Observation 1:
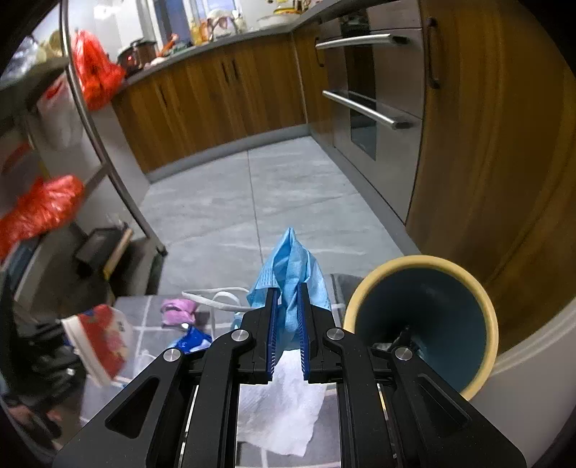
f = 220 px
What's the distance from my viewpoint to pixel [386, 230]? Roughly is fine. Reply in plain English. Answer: It's 73 cm away.
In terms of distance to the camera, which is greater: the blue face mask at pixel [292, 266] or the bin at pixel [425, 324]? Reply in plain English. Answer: The farther one is the bin.
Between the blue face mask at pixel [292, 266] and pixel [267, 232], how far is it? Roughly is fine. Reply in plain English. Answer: ~71 cm
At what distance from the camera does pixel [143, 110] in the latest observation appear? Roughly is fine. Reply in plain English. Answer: Approximately 101 cm.
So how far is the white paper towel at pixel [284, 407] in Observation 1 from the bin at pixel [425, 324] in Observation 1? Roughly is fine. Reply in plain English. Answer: 35 cm
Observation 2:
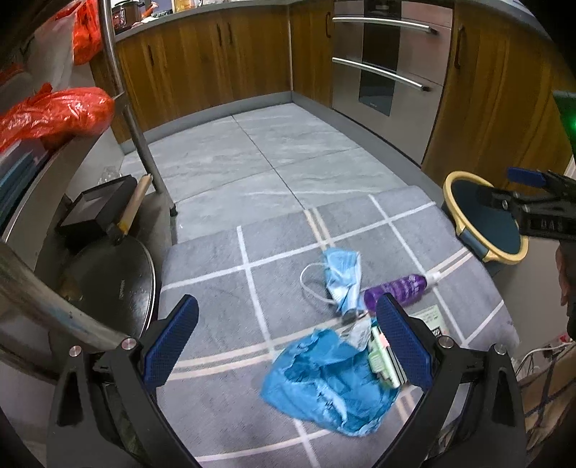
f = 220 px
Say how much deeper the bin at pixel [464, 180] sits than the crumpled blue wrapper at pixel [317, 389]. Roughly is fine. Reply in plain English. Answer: By about 22 cm.
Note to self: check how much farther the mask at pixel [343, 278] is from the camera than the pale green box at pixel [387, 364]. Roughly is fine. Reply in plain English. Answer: 9 cm.
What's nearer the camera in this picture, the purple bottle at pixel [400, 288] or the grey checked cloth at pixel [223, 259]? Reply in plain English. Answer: The closer one is the purple bottle.
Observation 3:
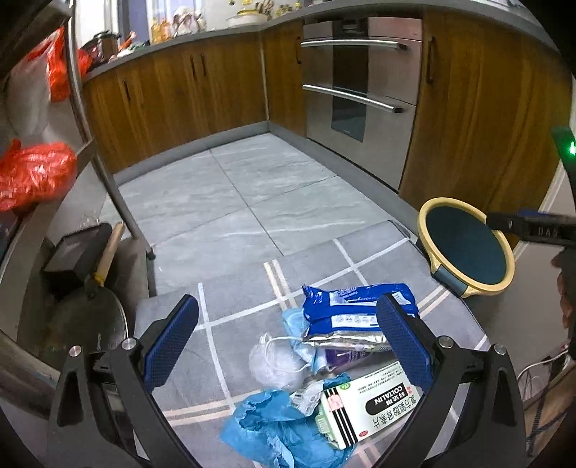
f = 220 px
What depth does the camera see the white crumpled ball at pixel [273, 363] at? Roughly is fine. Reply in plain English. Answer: Depth: 21 cm.
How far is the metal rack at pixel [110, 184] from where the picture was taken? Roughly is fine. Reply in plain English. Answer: Depth: 47 cm.
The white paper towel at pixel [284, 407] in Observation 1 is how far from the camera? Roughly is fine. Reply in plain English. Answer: About 24 cm from the camera.
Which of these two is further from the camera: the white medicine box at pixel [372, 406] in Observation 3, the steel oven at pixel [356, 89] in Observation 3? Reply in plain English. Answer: The steel oven is the more distant one.
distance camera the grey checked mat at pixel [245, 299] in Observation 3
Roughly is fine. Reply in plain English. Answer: I'd say 32 cm.
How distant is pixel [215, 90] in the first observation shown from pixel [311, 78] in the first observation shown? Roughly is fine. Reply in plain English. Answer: It's about 58 cm.
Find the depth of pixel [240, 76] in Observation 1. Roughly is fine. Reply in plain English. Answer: Close to 104 cm.
